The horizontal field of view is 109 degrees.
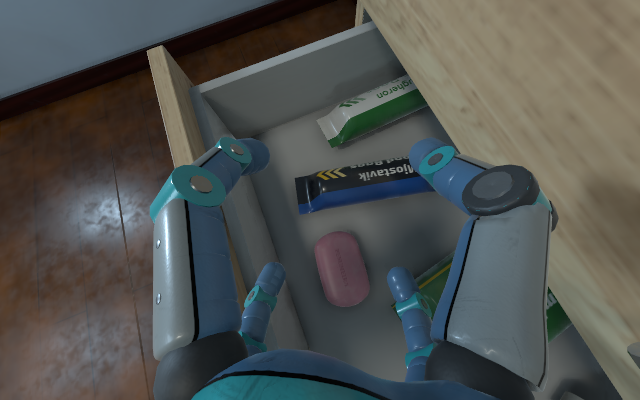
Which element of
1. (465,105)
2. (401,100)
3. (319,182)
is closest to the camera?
(465,105)

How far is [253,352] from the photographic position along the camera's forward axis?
3.94 inches

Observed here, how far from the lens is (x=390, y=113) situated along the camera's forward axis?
308 mm

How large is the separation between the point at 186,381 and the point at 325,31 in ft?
4.210

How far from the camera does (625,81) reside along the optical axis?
0.084 meters

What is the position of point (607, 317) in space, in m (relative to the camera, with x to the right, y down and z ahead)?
(0.155, 0.063, 0.123)

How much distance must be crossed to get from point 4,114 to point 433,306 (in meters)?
1.722

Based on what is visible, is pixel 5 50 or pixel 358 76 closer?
pixel 358 76

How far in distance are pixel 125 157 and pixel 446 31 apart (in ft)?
3.801

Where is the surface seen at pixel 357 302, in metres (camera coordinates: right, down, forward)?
(0.042, 0.116, 0.259)

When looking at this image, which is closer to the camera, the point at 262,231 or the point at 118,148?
the point at 262,231

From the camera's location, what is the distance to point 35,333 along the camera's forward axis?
0.753 metres

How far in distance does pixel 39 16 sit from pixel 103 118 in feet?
1.120

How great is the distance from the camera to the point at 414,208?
310mm

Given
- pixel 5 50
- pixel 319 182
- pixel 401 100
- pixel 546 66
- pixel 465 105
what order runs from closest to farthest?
pixel 546 66 → pixel 465 105 → pixel 319 182 → pixel 401 100 → pixel 5 50

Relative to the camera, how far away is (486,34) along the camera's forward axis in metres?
0.125

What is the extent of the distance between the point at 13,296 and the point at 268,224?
1.138 m

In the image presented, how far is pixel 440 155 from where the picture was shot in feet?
0.265

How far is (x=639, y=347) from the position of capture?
7.8 cm

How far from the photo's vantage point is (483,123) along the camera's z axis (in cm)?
14.9

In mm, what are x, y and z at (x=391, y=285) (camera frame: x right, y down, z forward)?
(43, 51, 136)

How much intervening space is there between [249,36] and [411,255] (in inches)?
47.76

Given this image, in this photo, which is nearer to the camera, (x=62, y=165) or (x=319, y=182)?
(x=319, y=182)
